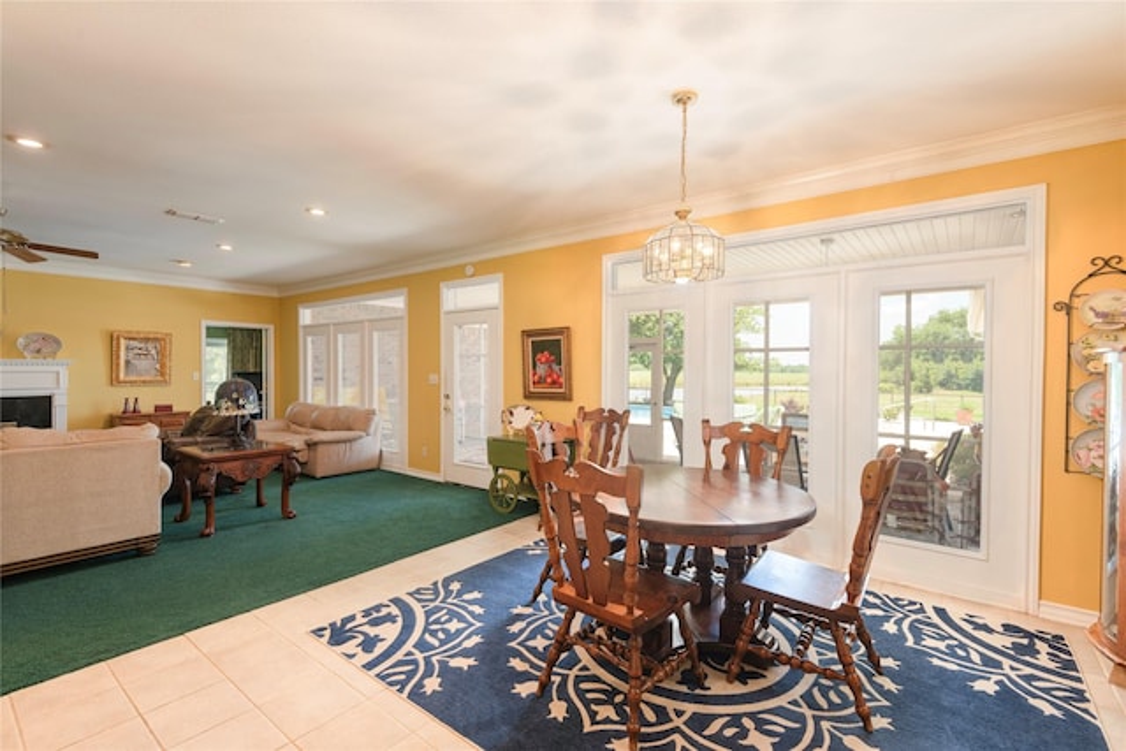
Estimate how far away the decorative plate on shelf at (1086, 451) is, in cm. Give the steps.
Opposite edges: (1088, 429), (1088, 474)
Actual span ≈ 22.4 cm
Apparent span = 474 - 429 = 45 px
Focal length ≈ 520 px
Distance from the camera = focal length * actual span / apparent span = 520 * 22.4 / 45 = 258.8 cm
